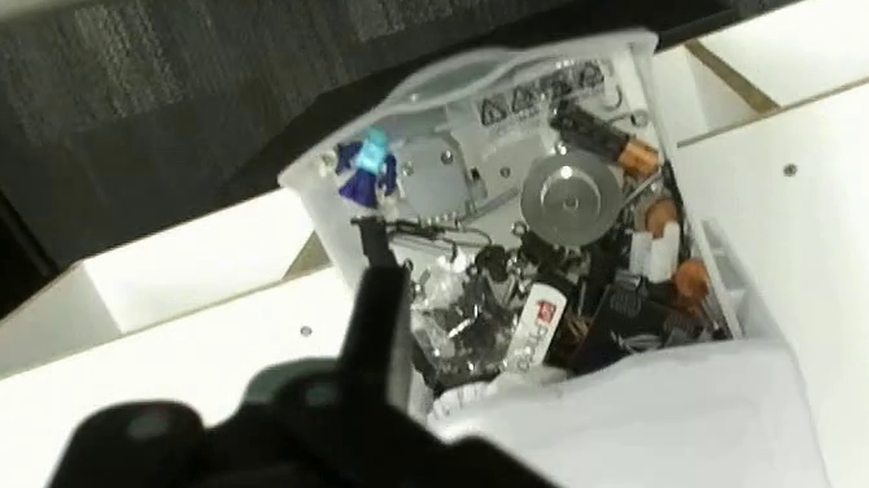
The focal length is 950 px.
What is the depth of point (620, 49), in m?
0.401
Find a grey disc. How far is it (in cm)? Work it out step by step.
Position in the image: (571, 187)
Edges: (522, 199), (621, 199)
Span in the image = 621 - 522 = 99 px
Actual span ≈ 4.3 cm
Depth = focal length × actual span / span in the image = 950 × 4.3 / 99 = 41.3 cm
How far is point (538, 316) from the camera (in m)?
0.426
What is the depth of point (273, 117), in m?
1.345
